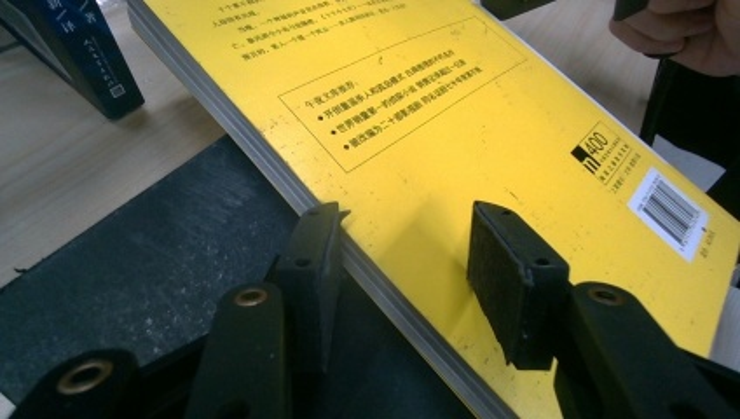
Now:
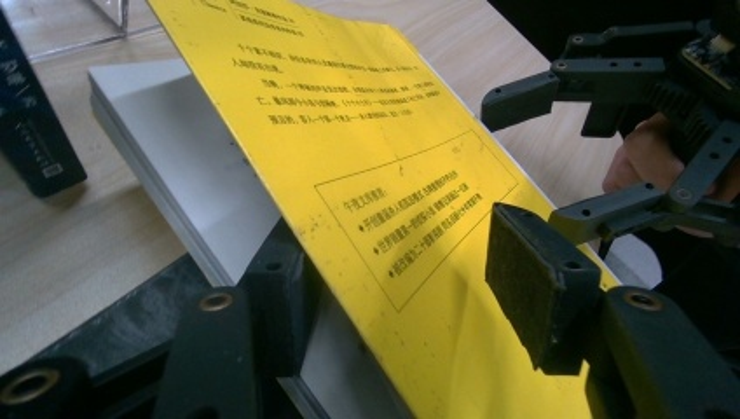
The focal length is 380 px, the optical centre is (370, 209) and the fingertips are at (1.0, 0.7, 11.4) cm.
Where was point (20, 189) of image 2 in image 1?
[96, 117]
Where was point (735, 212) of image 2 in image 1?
out of view
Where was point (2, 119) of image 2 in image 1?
[73, 35]
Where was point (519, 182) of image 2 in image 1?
[528, 58]
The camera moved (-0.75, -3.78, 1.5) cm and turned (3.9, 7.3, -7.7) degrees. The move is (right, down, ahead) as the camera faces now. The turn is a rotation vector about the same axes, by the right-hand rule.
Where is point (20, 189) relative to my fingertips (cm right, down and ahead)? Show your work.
Same point in image 1: (96, 117)
Lens distortion: small
Without the rotation = (96, 117) rotated by (-3.9, -7.3, 7.7) degrees = (36, 93)
Parallax in y = 93 - 189 = -96 px
Pixels from centre = 93 - 209 = -116 px
Depth = (focal length * move down - pixels from centre * move ahead) / parallax = (380 * (-3.78) - (-116) * 1.5) / (-96) = (-1436.4 - (-174)) / (-96) = -1262.4 / (-96) = 13.2 cm
Right of the camera = (x - centre x) * depth / focal length = (20 - 370) * 13.2 / 380 = -12.2 cm
Down from the camera = (y - centre y) * depth / focal length = (189 - 209) * 13.2 / 380 = -0.7 cm
Offset = (right, down, depth) - fingertips = (-12.2, -0.7, 13.2) - (1.0, 0.7, 11.4) = (-13.2, -1.4, 1.8) cm
If I closed now, would that point be between the fingertips? no
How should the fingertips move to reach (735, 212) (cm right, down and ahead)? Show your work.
Same point in image 1: out of view, so can't triangulate
Depth by eye ~ 13.9 cm
Right of the camera = (x - centre x) * depth / focal length = (735 - 370) * 13.9 / 380 = 13.4 cm
Down from the camera = (y - centre y) * depth / focal length = (212 - 209) * 13.9 / 380 = 0.1 cm
Offset = (right, down, depth) - fingertips = (13.4, 0.1, 13.9) - (1.0, 0.7, 11.4) = (12.4, -0.6, 2.5) cm
If I closed now, would that point be between the fingertips? no
